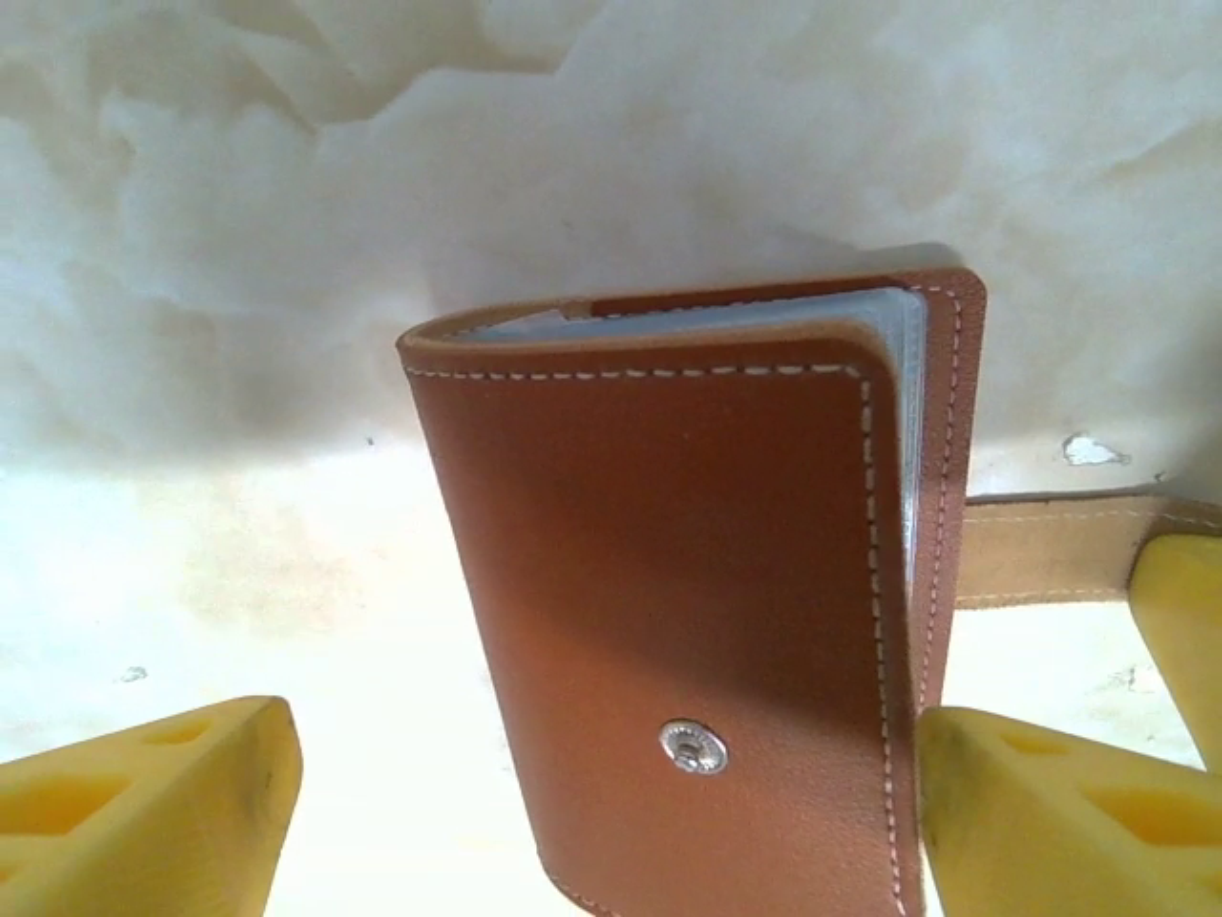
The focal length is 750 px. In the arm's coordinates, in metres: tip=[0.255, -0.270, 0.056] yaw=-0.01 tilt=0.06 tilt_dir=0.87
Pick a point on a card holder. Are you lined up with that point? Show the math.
Card holder: at (669, 574)
Spot straight below the gripper: (602, 685)
Gap right in the picture: about 0.008 m
Gap up in the picture: about 0.021 m
Picture right, in the arm's axes = (cos(yaw), sin(yaw)) = (cos(-0.01), sin(-0.01)) = (1.000, -0.010)
Picture up, in the arm's axes = (-sin(yaw), cos(yaw)) = (0.010, 1.000)
Move = gap right * picture right + gap up * picture up = 0.008 * (1.000, -0.010) + 0.021 * (0.010, 1.000) = (0.008, 0.021) m
Target = tip + move = (0.255, -0.270) + (0.008, 0.021) = (0.263, -0.249) m
Length of the move = sqrt(0.008^2 + 0.021^2) = 0.022 m
Lined up (within 0.02 m)? 0.022 >= 0.02, so no
